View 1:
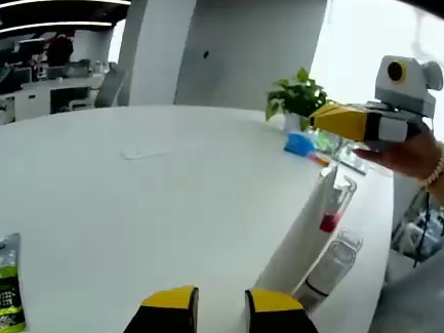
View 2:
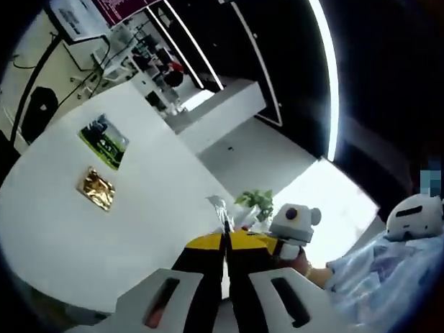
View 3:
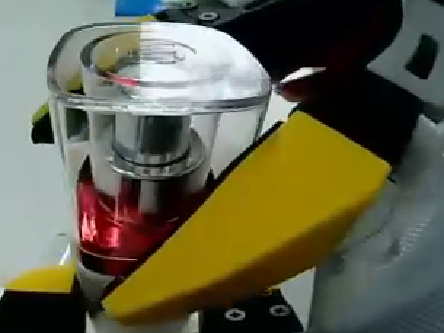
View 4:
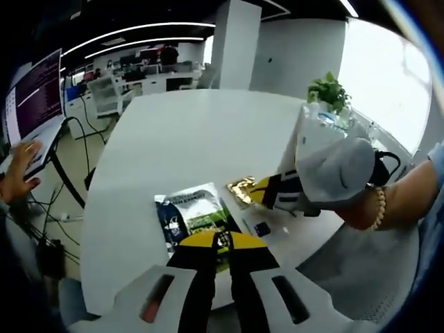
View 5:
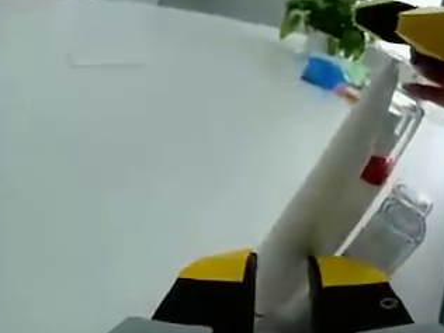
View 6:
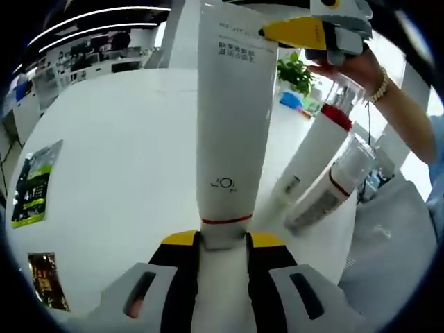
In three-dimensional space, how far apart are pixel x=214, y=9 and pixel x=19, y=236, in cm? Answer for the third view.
~19.6 centimetres
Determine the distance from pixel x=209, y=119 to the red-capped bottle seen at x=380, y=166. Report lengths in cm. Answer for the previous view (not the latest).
~29.6 centimetres
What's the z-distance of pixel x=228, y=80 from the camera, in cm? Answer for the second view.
~425.9 centimetres
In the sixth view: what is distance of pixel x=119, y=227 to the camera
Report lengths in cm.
~10.1 centimetres
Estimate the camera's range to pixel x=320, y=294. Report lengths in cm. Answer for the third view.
~20.8 centimetres
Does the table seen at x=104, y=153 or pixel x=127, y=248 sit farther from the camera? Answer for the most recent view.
the table seen at x=104, y=153
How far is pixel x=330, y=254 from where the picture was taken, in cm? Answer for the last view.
~13.0 centimetres
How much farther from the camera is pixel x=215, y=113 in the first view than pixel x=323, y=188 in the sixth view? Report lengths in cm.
114.8 centimetres
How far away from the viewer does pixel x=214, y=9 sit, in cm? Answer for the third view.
~9.0 centimetres
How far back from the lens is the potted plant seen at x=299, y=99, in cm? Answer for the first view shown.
~101.9 centimetres
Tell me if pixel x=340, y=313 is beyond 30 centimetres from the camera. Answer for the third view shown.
no
